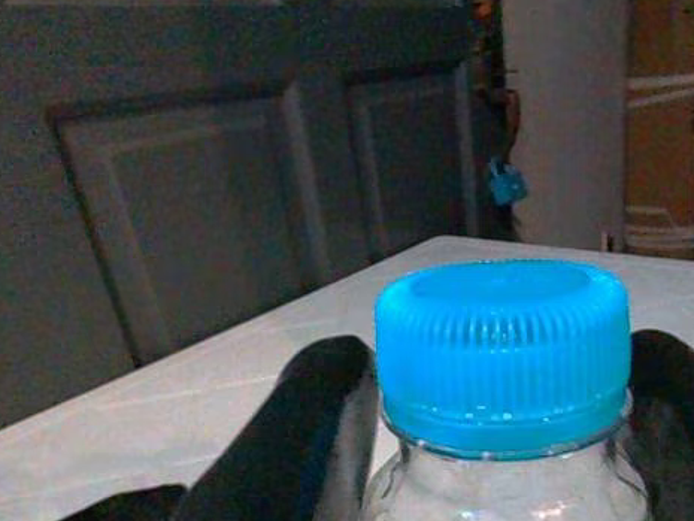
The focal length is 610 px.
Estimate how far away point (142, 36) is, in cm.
54.7
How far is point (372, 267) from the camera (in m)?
0.794
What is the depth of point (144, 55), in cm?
54.9
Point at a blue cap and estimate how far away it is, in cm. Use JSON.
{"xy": [503, 351], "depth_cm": 6.7}
